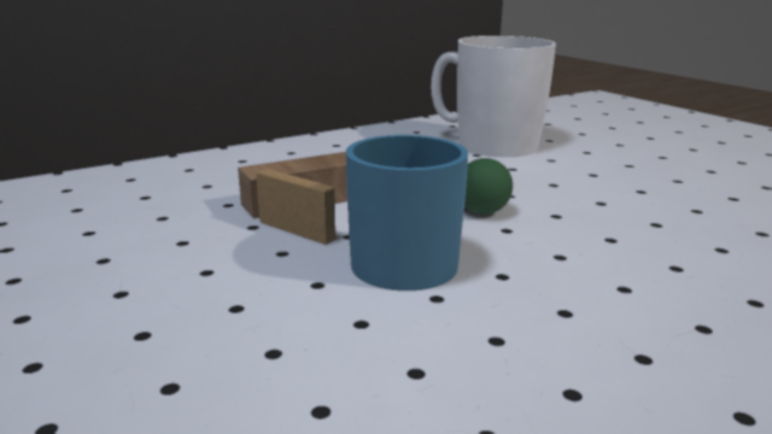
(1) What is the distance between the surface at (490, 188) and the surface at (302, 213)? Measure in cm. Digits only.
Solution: 13.9
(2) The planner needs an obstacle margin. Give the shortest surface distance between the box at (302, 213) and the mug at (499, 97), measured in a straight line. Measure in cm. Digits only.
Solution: 24.0
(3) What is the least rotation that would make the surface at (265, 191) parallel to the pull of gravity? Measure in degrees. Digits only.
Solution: 0
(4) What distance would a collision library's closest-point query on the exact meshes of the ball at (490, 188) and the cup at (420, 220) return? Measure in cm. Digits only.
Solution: 5.4
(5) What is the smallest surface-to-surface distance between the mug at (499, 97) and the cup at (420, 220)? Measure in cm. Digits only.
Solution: 21.3
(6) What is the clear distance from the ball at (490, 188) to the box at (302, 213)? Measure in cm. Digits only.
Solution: 10.3
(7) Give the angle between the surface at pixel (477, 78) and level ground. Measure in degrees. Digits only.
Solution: 88
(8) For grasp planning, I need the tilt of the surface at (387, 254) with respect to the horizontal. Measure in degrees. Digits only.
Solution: 88
